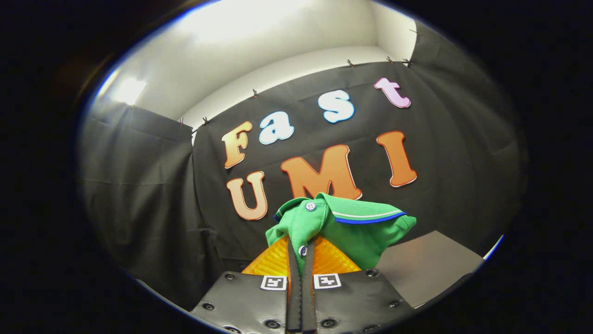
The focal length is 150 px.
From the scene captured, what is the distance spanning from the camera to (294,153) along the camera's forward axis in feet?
2.823

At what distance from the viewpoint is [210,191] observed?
39.27 inches

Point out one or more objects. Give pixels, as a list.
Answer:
- green polo shirt (351,228)

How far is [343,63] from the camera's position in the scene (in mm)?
1070

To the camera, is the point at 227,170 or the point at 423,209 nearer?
the point at 423,209

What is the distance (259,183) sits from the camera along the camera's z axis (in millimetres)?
890

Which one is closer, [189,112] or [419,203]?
[419,203]

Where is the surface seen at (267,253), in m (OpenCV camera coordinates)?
(-0.026, 0.072, 0.102)

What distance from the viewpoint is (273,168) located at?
88.3 cm

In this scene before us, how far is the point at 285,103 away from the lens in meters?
1.009

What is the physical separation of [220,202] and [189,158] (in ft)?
1.876

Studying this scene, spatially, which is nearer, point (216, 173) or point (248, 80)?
point (216, 173)

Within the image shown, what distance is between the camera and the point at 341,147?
78.8 centimetres

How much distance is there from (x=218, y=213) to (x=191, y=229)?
0.272m

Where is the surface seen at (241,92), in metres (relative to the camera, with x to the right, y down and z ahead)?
(-0.674, -1.042, 1.381)

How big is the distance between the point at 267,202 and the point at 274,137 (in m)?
0.470

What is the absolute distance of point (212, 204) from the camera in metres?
0.966

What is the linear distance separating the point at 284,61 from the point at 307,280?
81.85 inches
